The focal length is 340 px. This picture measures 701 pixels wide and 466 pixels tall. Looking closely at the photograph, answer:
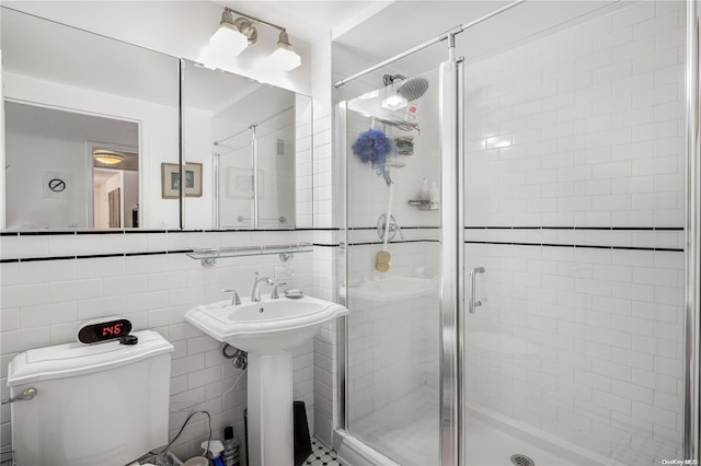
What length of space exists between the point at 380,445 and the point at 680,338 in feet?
5.00

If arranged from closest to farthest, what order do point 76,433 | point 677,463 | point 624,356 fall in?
1. point 76,433
2. point 677,463
3. point 624,356

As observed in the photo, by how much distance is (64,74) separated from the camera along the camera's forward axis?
4.71ft

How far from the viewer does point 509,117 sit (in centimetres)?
210

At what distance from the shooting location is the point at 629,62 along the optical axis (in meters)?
1.68

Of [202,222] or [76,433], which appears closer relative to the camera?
[76,433]

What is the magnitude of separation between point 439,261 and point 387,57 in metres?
1.46

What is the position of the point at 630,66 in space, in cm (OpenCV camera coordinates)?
(136, -81, 168)

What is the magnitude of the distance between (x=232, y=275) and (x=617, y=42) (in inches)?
91.2

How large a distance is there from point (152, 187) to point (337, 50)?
4.50 feet

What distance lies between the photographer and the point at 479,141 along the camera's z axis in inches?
80.5

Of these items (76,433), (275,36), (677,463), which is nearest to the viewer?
(76,433)

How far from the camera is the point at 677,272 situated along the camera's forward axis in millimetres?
1571

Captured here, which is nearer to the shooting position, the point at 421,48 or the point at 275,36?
the point at 421,48

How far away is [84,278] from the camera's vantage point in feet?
4.80

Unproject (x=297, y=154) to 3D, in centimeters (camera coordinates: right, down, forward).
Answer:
(-35, -51, 225)

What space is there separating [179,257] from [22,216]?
594 mm

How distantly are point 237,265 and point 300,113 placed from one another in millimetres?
1044

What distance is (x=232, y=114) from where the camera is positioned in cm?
191

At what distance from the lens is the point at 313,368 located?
2232 mm

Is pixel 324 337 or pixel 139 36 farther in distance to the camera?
pixel 324 337

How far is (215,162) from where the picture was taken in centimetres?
184

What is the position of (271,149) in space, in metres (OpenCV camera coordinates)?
(-0.48, -0.51, 2.10)
